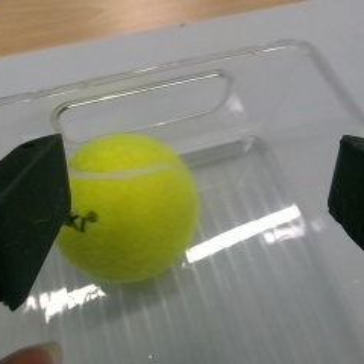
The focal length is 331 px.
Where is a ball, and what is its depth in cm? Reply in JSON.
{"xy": [132, 207], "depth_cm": 12.8}
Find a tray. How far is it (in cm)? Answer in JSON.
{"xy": [282, 304], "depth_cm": 16.9}
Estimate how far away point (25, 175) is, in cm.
7.7
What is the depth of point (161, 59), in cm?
24.5
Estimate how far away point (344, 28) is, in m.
0.272
